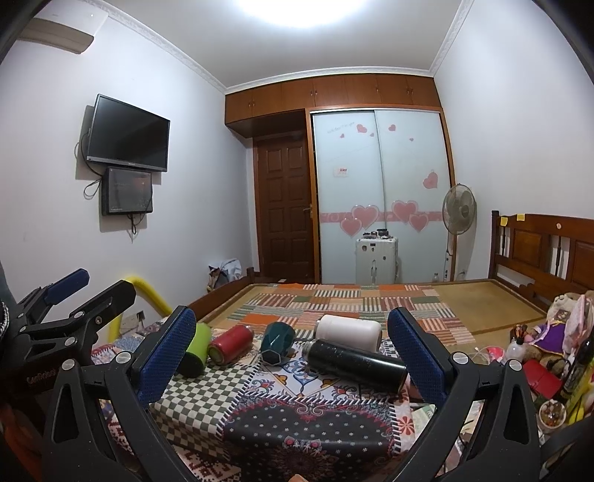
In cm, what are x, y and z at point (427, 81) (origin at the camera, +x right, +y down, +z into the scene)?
(156.8, -189.2, 175.4)

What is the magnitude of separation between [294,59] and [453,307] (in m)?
2.571

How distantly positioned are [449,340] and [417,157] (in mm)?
1954

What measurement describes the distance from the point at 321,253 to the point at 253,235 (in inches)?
46.35

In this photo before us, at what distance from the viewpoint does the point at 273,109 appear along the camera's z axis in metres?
2.273

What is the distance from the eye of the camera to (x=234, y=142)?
271.1cm

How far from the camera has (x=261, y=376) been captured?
0.401m

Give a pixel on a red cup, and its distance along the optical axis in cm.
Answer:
(231,344), 45.1 cm

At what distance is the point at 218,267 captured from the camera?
215.3cm

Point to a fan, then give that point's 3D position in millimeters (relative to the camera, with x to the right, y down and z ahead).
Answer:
(459, 215), at (1377, -251, 1499)

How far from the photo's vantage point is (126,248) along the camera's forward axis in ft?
4.012

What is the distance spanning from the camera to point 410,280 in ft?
7.082

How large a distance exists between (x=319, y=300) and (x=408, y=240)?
1.369 meters

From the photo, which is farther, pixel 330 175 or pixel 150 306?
pixel 330 175

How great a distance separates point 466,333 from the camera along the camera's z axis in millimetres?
699

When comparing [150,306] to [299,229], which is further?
[299,229]

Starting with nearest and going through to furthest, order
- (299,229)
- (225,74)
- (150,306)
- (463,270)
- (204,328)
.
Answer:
1. (204,328)
2. (150,306)
3. (463,270)
4. (225,74)
5. (299,229)

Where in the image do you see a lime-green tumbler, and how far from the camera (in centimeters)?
(196,349), 40.4 centimeters

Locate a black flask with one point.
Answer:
(356, 365)

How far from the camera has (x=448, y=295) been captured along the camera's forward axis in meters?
1.124

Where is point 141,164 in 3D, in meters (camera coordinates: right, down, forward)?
(-0.998, -0.548, 1.231)

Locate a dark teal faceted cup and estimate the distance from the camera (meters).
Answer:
(277, 343), 0.441 meters

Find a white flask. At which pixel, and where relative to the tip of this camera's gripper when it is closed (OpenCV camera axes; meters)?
(351, 331), offset (0.122, 0.136, 0.302)
